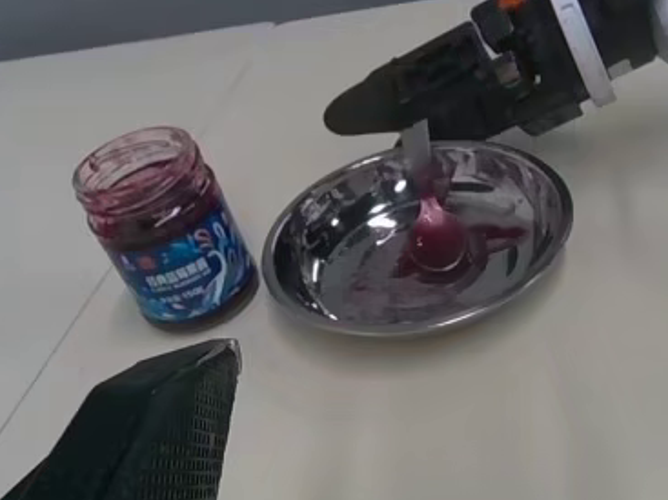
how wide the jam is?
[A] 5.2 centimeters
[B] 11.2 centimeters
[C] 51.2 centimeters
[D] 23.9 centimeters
[A] 5.2 centimeters
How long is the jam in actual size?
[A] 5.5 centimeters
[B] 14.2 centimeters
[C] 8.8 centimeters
[C] 8.8 centimeters
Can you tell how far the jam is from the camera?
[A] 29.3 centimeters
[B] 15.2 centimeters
[A] 29.3 centimeters
